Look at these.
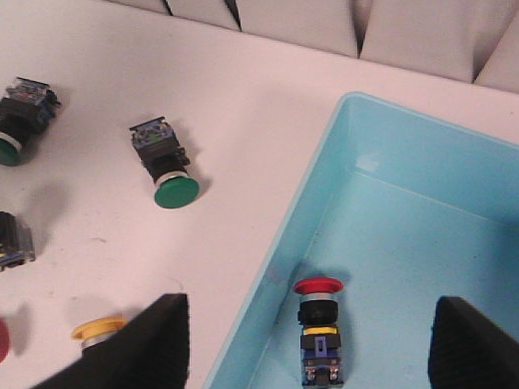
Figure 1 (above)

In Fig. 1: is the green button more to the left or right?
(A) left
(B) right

(A) left

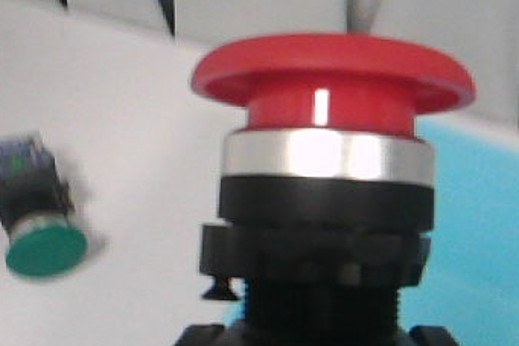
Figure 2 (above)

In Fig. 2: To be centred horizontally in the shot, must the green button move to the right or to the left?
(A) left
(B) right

(B) right

